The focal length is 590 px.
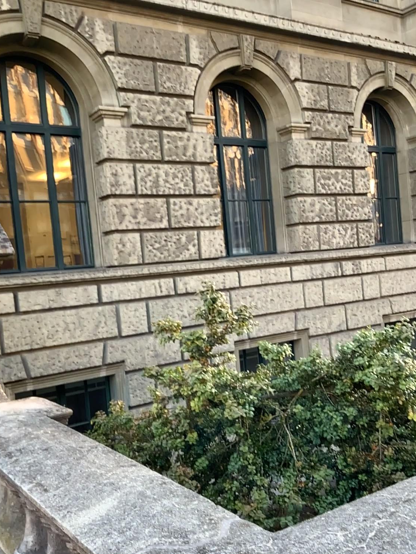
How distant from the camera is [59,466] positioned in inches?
74.4

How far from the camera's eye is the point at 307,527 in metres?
1.34

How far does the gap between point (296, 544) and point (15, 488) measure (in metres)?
1.18

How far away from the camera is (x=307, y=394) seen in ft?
10.9

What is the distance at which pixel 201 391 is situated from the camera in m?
2.65

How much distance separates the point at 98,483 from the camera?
171cm

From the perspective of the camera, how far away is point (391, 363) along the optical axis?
2559 mm

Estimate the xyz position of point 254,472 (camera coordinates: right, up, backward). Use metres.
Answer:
(0.23, -0.95, -2.88)

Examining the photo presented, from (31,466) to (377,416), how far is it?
5.46 ft

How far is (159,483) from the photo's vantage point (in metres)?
1.68

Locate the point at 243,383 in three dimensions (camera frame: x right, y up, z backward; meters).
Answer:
(0.17, -0.49, -2.76)

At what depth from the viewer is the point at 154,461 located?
3058mm

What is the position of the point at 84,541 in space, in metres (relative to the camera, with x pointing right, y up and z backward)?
(-0.29, -0.62, -1.40)

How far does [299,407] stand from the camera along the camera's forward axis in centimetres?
307
